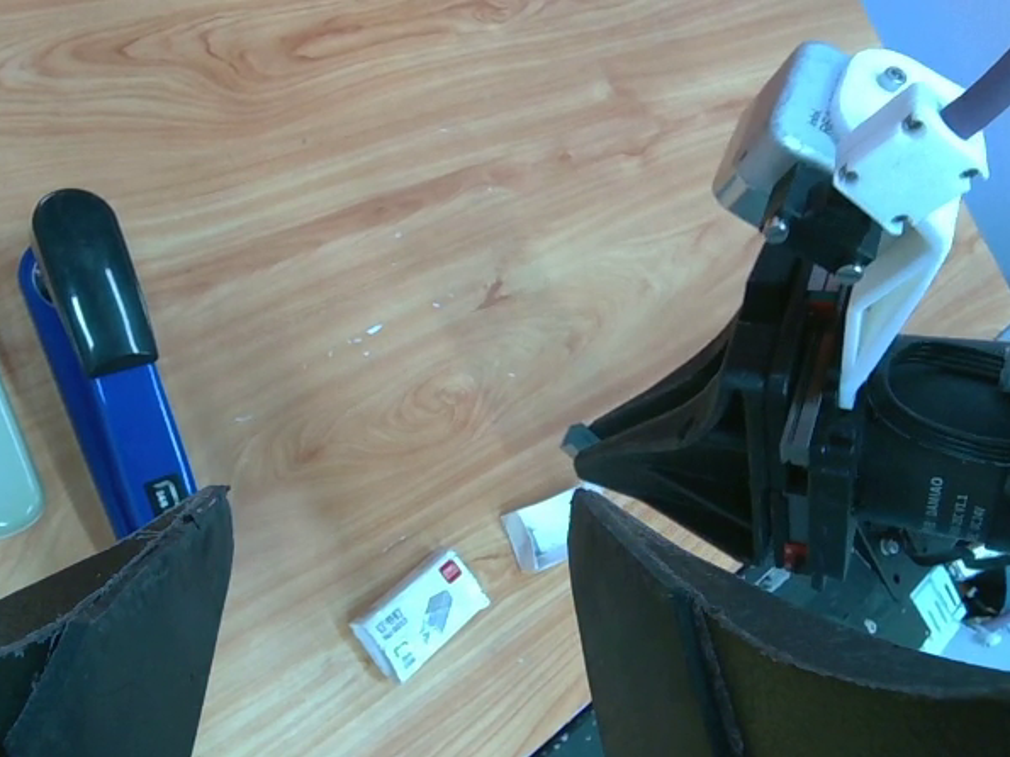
Measured across, the small closed white staple box comes to 3.2 cm.
Measured along its longest side, the small closed white staple box is about 5.8 cm.
The straight-line distance between the blue stapler seen at column 117, row 404 and the small closed white staple box seen at column 421, row 613 is 15.1 cm.
The estimated depth of the small closed white staple box from the camera is 31.3 cm.
